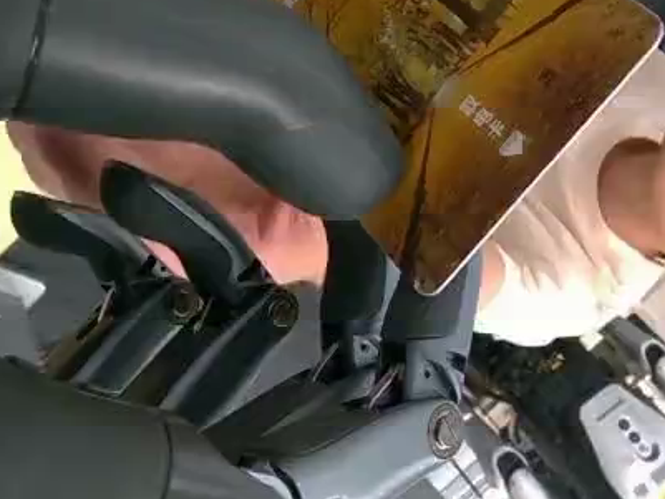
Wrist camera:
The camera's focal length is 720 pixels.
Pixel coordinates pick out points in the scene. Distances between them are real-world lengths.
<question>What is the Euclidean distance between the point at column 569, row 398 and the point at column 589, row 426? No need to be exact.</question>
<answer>Roughly 10 cm.</answer>
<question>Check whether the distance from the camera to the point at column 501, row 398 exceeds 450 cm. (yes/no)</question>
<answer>No.</answer>
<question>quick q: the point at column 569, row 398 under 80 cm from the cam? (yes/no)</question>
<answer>No.</answer>
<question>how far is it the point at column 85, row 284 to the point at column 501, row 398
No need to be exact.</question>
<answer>Roughly 123 cm.</answer>
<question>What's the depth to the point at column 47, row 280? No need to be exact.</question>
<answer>Roughly 198 cm.</answer>
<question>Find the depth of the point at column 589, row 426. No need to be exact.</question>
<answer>Roughly 185 cm.</answer>
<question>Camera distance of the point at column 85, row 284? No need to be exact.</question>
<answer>Roughly 207 cm.</answer>
